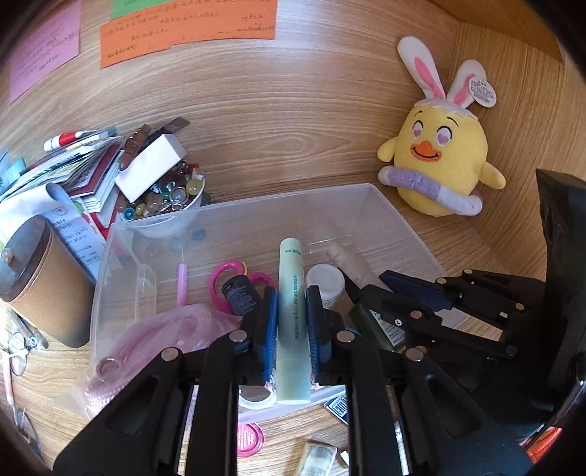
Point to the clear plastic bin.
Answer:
(385, 204)

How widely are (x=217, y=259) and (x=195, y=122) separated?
0.168 meters

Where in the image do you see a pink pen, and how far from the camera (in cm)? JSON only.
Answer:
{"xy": [181, 282], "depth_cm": 19.5}

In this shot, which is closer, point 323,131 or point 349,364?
point 349,364

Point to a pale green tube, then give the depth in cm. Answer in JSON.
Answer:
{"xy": [290, 293], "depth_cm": 12.4}

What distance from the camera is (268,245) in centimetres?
23.6

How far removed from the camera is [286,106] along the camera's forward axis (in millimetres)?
255

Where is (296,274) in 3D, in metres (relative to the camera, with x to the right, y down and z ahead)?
(0.002, 0.022, 0.133)

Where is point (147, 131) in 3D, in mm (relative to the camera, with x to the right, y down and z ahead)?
(-148, -107, 175)

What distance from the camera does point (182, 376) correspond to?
2.45 inches

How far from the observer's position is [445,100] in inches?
8.92

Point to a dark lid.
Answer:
[23, 256]

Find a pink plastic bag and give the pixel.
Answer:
(175, 329)

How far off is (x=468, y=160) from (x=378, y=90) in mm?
165

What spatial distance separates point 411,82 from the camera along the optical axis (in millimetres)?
263

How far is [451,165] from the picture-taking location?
0.742 ft

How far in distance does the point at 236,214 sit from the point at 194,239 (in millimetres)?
47

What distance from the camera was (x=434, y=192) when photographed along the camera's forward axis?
0.233 m

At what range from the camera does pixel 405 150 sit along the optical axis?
0.280m

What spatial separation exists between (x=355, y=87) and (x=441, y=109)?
0.125 meters

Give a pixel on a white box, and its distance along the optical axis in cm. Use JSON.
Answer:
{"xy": [150, 167], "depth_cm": 18.0}

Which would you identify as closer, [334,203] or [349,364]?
[349,364]

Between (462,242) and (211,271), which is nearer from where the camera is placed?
(211,271)
